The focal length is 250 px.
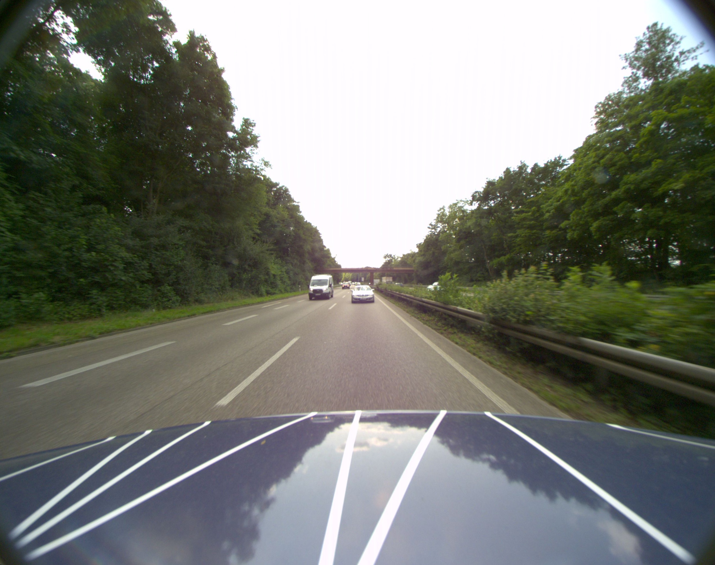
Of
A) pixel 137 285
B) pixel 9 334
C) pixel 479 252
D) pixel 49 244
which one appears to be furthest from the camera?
pixel 479 252

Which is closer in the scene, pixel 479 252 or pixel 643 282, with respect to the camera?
pixel 643 282

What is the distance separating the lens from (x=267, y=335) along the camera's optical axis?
335 inches

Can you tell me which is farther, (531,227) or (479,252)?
(479,252)

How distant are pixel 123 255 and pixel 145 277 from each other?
135 cm

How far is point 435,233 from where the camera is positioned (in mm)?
62659

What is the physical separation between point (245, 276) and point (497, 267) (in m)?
39.2

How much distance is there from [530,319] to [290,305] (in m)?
17.8

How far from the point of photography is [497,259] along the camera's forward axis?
3588 centimetres

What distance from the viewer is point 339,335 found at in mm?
8062

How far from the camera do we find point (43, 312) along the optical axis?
8.74m

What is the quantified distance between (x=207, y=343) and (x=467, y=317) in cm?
744

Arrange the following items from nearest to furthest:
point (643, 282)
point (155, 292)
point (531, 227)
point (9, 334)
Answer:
1. point (9, 334)
2. point (155, 292)
3. point (643, 282)
4. point (531, 227)

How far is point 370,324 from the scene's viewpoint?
10.1m

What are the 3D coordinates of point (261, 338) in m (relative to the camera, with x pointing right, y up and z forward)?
(-3.14, -1.71, 8.04)

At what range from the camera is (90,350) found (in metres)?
7.04

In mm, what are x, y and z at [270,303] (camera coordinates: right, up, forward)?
(-8145, -1628, 23191)

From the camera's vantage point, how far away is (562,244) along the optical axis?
22854 mm

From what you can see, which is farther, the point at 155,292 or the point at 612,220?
the point at 612,220

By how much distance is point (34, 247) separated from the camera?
29.9 ft

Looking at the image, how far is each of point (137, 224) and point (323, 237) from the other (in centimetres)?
6200

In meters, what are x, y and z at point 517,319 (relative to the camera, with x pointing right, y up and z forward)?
(2.76, -0.59, 4.37)

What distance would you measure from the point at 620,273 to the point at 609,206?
6.15m
